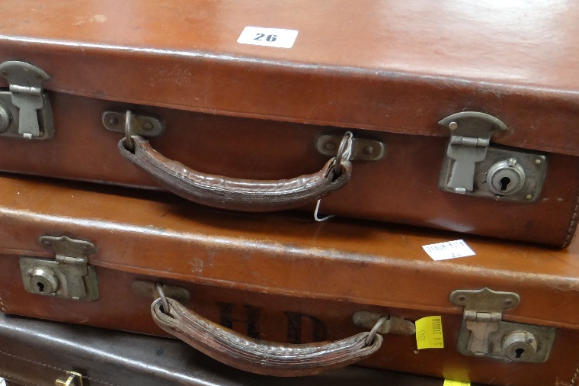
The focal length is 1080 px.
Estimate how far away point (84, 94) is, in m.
0.645
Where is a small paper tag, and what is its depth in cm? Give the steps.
Pixel: (267, 36)
Edges: (240, 36), (296, 37)
Size in the image = sqrt((296 - 240)^2 + (37 - 36)^2) = 56 px
Real size: about 3.3 cm
Distance = focal length * real size / size in the image = 1080 * 3.3 / 56 = 63.6 cm
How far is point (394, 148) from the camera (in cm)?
63.0
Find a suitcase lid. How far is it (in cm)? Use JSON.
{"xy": [300, 252], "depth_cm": 63.9}
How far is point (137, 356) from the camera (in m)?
0.693
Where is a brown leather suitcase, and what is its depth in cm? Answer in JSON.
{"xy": [300, 284], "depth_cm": 64.5}
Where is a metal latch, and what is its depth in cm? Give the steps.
Pixel: (488, 162)
Edges: (439, 122), (539, 192)
Size in the image = sqrt((539 - 439)^2 + (192 - 122)^2) = 122 px
Real size: about 7.0 cm
Distance = focal length * real size / size in the image = 1080 * 7.0 / 122 = 62.0 cm
